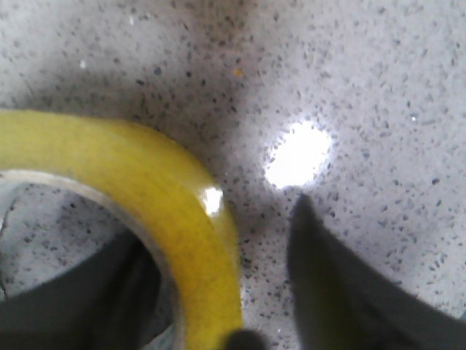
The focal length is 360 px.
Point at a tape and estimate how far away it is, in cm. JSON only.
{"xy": [119, 163], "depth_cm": 8.7}
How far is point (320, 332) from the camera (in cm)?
9.5
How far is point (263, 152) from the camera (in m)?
0.135
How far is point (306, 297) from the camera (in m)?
0.109
